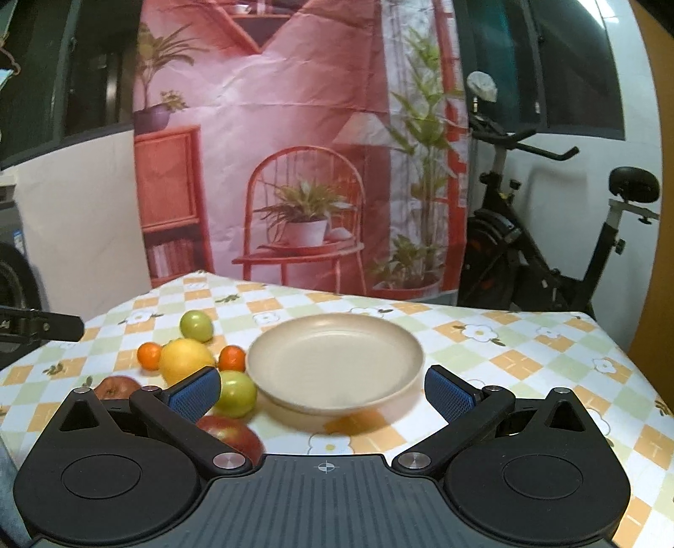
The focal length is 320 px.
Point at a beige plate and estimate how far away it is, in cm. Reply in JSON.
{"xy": [324, 364], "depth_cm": 35.8}
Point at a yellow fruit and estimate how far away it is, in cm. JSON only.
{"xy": [183, 356], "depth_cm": 30.0}
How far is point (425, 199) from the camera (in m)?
1.145
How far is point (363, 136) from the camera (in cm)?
97.8
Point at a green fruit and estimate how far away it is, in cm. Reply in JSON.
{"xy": [195, 322], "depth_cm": 40.0}
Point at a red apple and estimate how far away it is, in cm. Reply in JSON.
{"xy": [232, 432], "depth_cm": 19.3}
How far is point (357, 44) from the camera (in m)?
0.844
